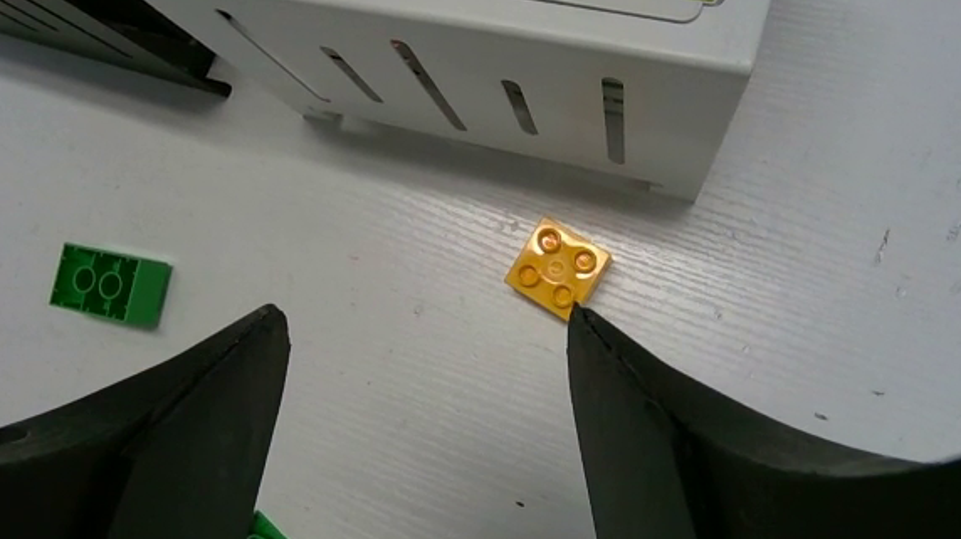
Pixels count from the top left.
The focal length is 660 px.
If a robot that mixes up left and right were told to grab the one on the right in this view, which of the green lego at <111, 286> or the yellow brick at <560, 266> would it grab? the green lego
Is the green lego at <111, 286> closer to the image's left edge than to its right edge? yes
